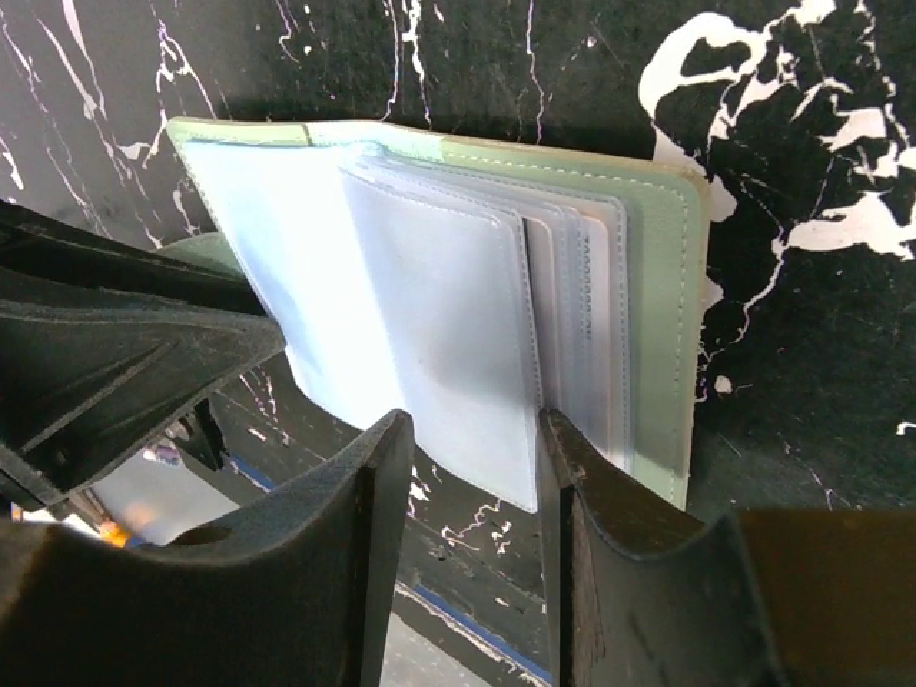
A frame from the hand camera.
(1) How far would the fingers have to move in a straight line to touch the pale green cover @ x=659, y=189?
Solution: 70 millimeters
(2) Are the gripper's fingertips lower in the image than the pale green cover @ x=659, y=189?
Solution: yes
